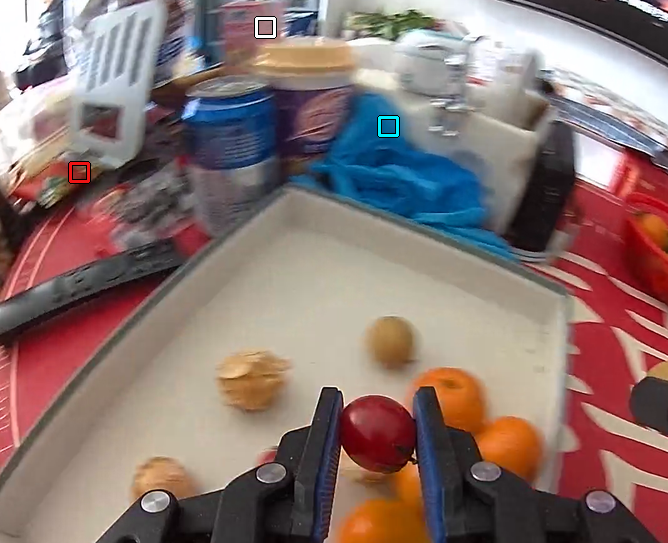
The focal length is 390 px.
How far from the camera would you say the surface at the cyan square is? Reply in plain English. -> By my estimate, the surface at the cyan square is 280 mm from the camera.
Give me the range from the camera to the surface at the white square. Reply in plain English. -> The depth at the surface at the white square is 261 mm.
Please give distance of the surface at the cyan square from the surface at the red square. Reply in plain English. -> The surface at the red square lies at a distance from the surface at the cyan square of about 298 mm.
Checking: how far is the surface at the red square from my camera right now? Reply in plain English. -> The range from the camera to the surface at the red square is 315 mm.
